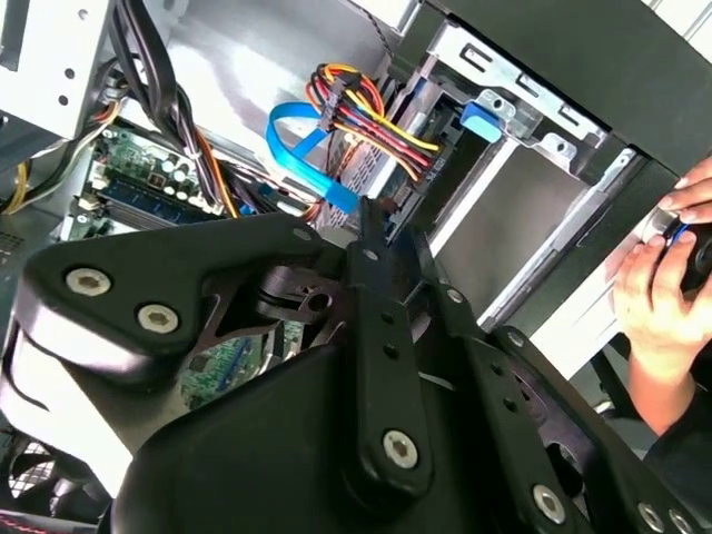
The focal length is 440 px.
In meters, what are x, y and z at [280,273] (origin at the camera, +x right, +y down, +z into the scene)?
(-0.018, 0.002, 0.110)

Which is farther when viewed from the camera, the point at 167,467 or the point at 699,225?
the point at 699,225

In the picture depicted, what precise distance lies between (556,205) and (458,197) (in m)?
0.064

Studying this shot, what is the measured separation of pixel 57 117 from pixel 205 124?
0.560 ft

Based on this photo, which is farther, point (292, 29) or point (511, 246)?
point (292, 29)

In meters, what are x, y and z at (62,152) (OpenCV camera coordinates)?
(-0.205, -0.078, 0.307)

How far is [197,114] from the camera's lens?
0.315 m

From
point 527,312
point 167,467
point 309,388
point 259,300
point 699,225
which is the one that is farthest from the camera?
point 699,225

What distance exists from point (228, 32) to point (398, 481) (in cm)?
30.6

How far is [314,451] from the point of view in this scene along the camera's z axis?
0.224 feet

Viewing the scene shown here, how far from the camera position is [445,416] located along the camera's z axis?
0.292 feet

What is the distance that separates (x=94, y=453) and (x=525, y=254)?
0.221 meters

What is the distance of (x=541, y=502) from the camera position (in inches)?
2.63

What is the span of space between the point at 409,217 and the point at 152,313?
0.146 metres

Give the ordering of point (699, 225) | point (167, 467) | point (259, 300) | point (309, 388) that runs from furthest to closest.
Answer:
point (699, 225) → point (259, 300) → point (309, 388) → point (167, 467)

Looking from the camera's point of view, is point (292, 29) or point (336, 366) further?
point (292, 29)

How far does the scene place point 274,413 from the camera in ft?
0.233

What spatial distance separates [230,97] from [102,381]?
0.928ft

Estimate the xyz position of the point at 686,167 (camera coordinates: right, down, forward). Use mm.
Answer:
(135, -39, 177)

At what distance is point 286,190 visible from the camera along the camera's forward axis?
0.963 ft

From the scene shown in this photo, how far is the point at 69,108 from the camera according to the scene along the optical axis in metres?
0.155

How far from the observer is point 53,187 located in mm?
308

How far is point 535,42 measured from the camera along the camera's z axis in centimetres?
14.8
